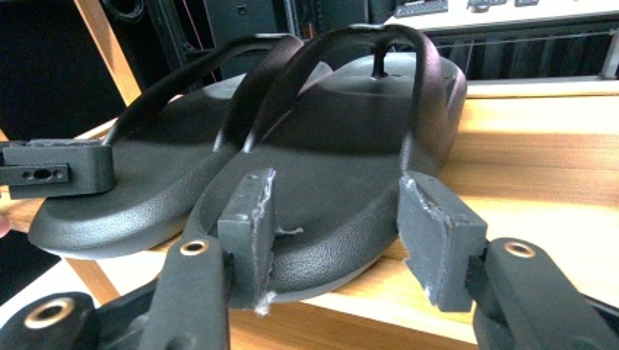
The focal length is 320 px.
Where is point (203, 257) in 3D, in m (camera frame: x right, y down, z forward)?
(-0.021, 0.017, 0.064)

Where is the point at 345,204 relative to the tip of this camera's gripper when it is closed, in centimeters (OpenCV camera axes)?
(0.4, 0.5, 0.4)

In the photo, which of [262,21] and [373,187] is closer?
[373,187]

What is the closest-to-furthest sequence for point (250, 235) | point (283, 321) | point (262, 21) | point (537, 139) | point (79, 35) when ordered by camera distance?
point (250, 235)
point (537, 139)
point (283, 321)
point (79, 35)
point (262, 21)

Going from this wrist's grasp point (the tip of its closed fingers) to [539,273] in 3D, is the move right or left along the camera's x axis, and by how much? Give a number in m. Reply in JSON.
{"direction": "right", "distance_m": 0.035}

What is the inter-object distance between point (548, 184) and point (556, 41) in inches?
77.03

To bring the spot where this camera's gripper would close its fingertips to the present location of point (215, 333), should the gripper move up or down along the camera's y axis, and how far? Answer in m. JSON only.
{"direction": "down", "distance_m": 0.017}

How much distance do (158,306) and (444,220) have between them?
0.060 m

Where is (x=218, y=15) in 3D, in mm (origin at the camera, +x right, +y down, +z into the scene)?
(-410, -722, 1429)

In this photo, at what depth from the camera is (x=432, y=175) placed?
0.458 feet

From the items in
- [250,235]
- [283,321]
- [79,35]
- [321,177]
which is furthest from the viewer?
[79,35]

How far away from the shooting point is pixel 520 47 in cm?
168.3

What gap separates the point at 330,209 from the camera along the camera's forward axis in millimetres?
116

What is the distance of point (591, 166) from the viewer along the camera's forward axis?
160mm

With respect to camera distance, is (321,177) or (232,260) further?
(321,177)

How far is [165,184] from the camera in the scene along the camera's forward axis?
0.507 feet

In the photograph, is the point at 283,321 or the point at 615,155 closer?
the point at 615,155

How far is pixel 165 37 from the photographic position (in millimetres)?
1328

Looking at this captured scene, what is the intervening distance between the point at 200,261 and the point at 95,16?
1.187ft

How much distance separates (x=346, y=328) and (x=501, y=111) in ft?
0.745

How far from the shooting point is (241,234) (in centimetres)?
6.8

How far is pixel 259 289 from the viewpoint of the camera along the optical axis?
0.239 ft

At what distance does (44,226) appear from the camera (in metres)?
0.143

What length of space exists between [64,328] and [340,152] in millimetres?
135

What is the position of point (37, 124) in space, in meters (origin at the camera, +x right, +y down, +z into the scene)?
(-0.832, -0.153, 0.964)

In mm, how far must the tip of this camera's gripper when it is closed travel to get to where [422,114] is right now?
61

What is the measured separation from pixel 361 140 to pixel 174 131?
127 mm
